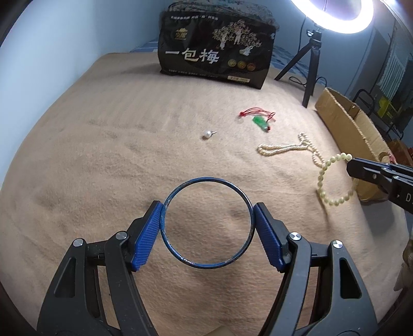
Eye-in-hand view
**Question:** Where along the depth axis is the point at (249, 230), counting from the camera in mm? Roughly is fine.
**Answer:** 131 millimetres

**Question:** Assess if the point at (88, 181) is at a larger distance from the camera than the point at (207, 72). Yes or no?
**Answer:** no

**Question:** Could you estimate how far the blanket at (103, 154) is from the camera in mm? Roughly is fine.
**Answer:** 159 millimetres

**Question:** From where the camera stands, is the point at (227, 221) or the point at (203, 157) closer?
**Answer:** the point at (227, 221)

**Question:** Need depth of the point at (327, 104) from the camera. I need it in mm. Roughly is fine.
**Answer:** 243 millimetres

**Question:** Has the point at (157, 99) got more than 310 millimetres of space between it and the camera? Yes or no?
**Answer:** no

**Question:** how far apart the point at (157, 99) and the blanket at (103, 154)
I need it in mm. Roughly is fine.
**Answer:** 128 millimetres

